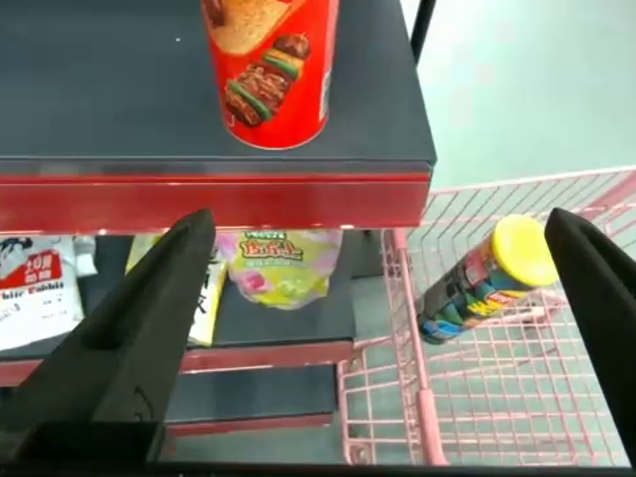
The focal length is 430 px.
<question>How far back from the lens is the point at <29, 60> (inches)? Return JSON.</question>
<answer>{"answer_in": 12}</answer>
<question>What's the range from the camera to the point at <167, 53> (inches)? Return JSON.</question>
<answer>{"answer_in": 12}</answer>
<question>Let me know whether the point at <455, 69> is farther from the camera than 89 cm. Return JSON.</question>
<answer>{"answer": true}</answer>
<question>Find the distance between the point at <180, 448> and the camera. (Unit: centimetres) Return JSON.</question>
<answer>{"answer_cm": 101}</answer>
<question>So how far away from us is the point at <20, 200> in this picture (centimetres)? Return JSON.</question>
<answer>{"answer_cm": 26}</answer>
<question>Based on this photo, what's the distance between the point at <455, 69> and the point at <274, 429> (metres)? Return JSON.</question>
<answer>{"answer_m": 1.47}</answer>
